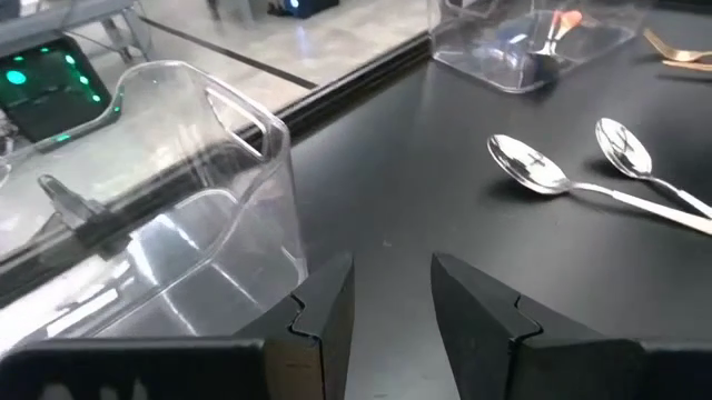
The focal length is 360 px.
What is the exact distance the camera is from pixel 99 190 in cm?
27.0

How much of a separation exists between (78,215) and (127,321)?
0.10 metres

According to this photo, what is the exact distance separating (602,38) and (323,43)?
2.45 m

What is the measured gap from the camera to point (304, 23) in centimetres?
291.8

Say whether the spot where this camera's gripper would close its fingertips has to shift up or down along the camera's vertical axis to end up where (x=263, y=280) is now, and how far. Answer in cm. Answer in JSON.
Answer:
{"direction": "down", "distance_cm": 3.2}

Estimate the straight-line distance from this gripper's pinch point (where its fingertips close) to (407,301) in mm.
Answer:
116

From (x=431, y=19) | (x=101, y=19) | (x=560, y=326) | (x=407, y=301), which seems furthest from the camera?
(x=101, y=19)

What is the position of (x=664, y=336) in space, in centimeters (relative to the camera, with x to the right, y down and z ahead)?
(16.1, 7.0, 18.8)

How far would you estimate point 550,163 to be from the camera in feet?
0.89

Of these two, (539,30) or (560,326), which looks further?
(539,30)

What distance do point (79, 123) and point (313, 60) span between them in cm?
143.4

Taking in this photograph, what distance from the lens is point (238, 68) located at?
2443 mm

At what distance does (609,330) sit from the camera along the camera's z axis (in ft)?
0.63

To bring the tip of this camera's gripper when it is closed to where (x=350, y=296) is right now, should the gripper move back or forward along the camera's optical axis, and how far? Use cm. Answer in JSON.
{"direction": "back", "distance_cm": 2.0}

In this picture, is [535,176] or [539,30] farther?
[539,30]

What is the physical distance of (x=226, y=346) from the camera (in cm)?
3.5

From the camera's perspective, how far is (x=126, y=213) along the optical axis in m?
0.28

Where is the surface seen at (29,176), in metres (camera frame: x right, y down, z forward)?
(-0.217, -0.018, 0.235)

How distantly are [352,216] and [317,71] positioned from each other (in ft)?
7.20

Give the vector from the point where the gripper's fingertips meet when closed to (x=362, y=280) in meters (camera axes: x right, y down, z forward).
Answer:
(-0.008, 0.030, 0.122)

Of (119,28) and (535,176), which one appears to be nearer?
(535,176)

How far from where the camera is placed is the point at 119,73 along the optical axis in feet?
8.19

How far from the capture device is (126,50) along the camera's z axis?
2.55 m

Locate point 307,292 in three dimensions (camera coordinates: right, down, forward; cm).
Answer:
(-1.1, 1.9, 7.6)

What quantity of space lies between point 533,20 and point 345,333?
343 mm

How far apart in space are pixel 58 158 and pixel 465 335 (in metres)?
0.28

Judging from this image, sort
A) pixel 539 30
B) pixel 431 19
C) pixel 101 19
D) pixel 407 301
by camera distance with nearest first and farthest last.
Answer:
pixel 407 301 < pixel 539 30 < pixel 431 19 < pixel 101 19
